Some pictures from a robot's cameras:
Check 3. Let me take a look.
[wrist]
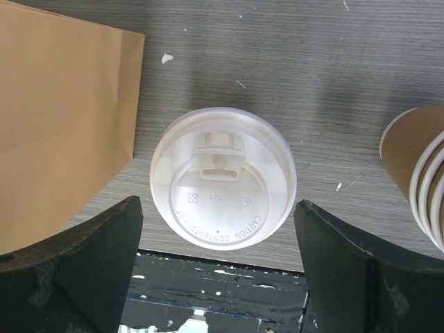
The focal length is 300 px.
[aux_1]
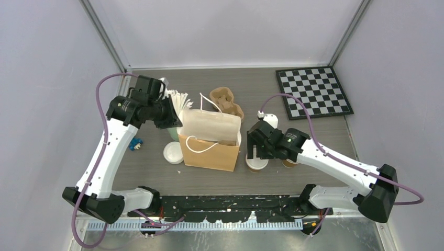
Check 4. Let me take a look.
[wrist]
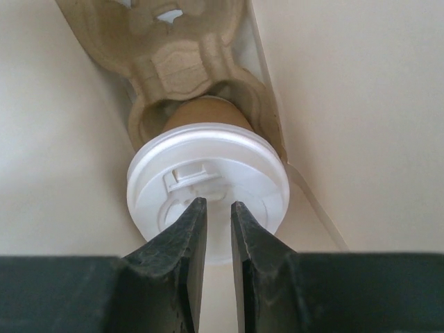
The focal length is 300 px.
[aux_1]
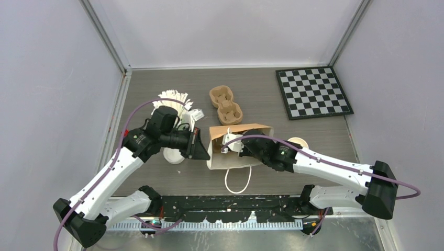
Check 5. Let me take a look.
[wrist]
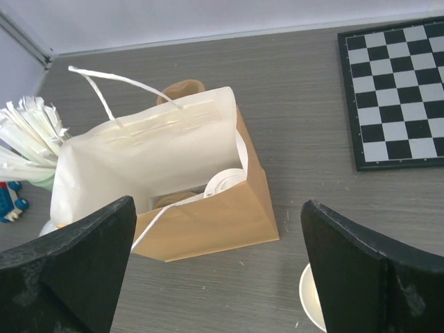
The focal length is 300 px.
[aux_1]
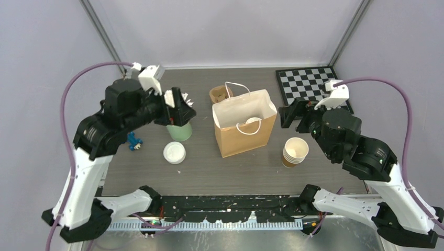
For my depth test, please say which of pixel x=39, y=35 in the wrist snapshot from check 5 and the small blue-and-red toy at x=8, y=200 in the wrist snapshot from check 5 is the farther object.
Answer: Probably pixel x=39, y=35 in the wrist snapshot from check 5.
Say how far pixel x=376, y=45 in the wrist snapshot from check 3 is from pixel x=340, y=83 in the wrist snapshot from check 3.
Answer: Around 3.5 centimeters, point to point.
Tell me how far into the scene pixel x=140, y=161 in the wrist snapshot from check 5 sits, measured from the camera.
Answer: Roughly 43.1 centimeters from the viewpoint.
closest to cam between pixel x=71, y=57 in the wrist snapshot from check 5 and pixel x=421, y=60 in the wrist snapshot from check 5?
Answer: It looks like pixel x=421, y=60 in the wrist snapshot from check 5 is nearer.
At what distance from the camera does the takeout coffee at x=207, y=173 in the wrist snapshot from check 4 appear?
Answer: About 14.5 centimeters from the camera.
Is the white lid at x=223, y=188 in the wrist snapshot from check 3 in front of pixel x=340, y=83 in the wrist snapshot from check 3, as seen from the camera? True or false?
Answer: True.
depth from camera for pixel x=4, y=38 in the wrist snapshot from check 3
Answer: Roughly 11.8 centimeters from the viewpoint.
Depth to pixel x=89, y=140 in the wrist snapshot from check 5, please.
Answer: Roughly 36.9 centimeters from the viewpoint.
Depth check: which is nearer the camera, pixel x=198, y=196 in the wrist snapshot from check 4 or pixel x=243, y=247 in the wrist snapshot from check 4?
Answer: Pixel x=243, y=247 in the wrist snapshot from check 4 is closer to the camera.
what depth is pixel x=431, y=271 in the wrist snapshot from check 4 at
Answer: Somewhere near 3.3 centimeters.
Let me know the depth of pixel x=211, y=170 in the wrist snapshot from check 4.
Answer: I'd say 14.5 centimeters.
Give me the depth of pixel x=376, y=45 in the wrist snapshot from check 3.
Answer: Roughly 22.6 centimeters from the viewpoint.
